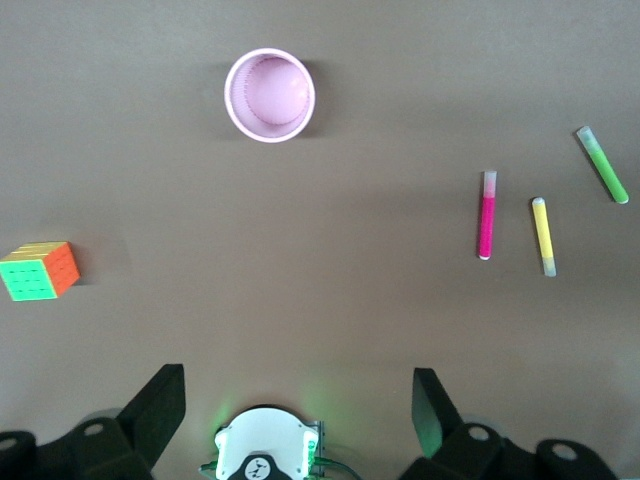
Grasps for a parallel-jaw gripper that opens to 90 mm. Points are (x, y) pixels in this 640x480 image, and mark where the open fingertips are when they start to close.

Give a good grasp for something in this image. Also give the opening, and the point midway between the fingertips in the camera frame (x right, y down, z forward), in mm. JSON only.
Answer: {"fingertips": [[241, 48], [246, 137]], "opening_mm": 89, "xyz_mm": [-84, -159, 413]}

